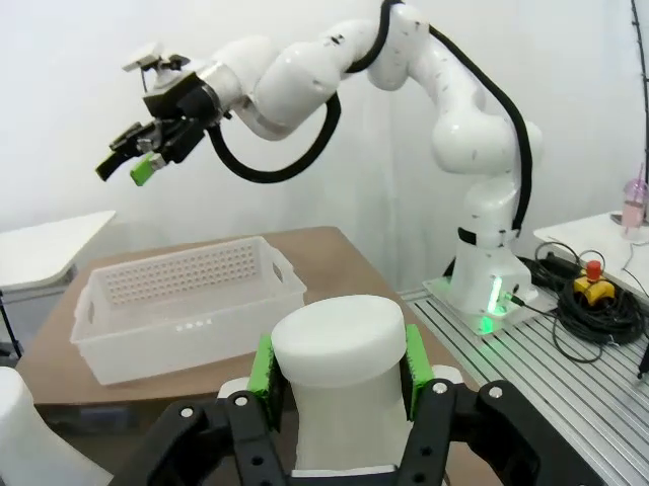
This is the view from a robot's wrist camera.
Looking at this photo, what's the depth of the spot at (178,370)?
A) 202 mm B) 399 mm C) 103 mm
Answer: B
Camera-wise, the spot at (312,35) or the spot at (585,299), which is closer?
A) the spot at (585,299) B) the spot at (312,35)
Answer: A
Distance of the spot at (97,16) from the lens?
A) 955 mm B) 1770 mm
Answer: A
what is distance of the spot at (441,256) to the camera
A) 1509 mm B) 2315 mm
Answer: A
